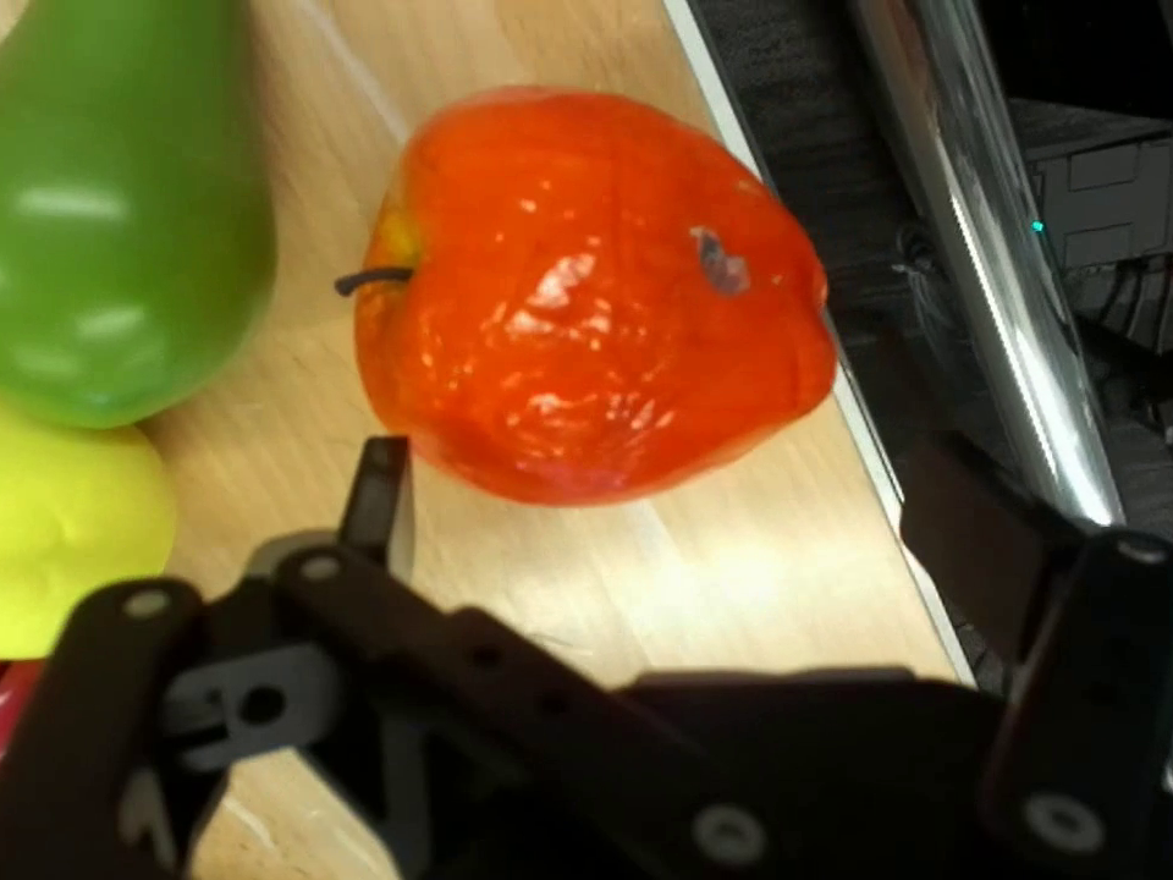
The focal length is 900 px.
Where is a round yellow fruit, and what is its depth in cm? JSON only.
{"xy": [23, 527], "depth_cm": 18.9}
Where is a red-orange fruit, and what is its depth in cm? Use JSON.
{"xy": [587, 293], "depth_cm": 13.7}
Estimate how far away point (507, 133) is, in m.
0.14
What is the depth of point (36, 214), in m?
0.15
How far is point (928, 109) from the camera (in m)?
0.20
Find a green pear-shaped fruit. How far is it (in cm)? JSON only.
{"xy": [83, 234], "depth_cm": 14.9}
